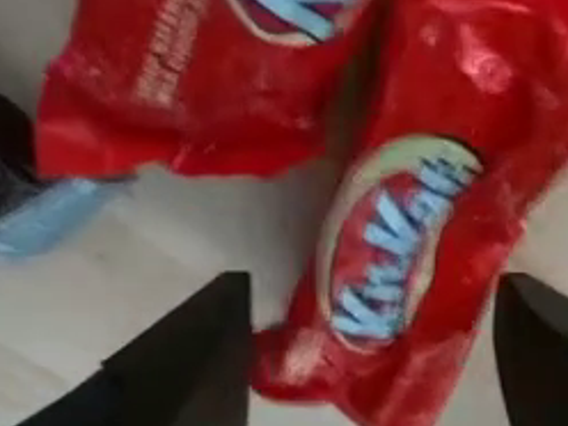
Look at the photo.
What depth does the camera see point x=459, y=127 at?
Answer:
8 cm
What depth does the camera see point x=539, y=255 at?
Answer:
12 cm
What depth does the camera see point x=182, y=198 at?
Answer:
12 cm
